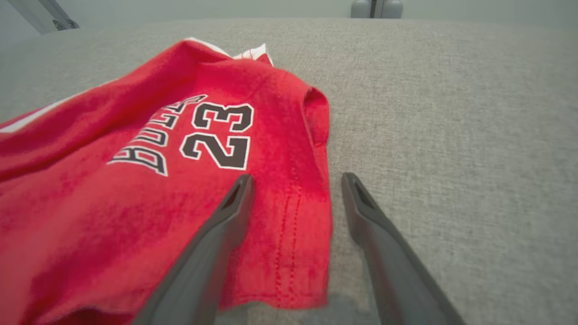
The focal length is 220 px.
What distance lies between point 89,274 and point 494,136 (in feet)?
0.60

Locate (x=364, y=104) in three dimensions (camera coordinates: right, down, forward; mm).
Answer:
(45, -34, 131)

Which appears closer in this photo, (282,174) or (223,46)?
(282,174)

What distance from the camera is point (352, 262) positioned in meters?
0.09

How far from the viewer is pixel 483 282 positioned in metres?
0.08

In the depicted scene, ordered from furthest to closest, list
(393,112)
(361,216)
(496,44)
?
(496,44) > (393,112) > (361,216)

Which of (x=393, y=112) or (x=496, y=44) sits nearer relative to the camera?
(x=393, y=112)

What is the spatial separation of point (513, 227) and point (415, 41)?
0.14 m

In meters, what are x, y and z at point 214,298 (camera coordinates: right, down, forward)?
(-0.022, 0.041, 0.066)

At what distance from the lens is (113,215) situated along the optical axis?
0.08m

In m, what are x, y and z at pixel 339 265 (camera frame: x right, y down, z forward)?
(0.020, 0.040, 0.087)

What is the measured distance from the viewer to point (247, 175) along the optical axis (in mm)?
99

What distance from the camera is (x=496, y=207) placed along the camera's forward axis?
90mm

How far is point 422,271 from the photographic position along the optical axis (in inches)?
2.40

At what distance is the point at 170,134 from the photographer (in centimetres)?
10.9

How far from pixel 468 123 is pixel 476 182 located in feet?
0.12

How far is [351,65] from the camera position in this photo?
0.15 meters

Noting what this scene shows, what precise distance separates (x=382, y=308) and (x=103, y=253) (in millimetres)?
95

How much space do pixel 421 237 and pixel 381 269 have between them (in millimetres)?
34

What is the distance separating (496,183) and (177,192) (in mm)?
139

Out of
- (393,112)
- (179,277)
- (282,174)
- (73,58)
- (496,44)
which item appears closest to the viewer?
(179,277)

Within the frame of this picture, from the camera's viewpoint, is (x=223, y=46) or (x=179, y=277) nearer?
(x=179, y=277)

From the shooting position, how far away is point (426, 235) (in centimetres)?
8.8
